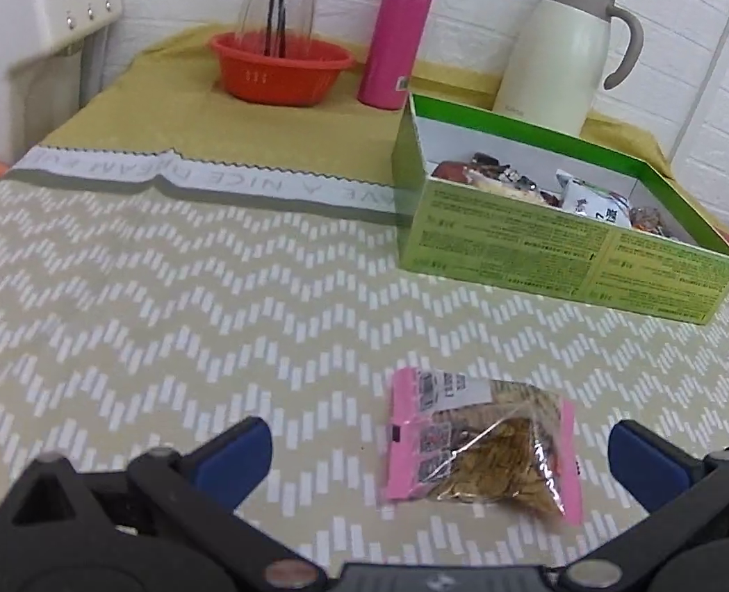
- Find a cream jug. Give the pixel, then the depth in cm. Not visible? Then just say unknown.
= <571, 51>, 58.5 cm
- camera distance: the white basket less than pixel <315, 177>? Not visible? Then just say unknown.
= unknown
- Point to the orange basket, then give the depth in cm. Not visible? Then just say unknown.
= <283, 69>, 52.8 cm
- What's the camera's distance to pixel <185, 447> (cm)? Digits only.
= 21.0
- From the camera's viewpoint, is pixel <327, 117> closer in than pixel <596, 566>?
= nope
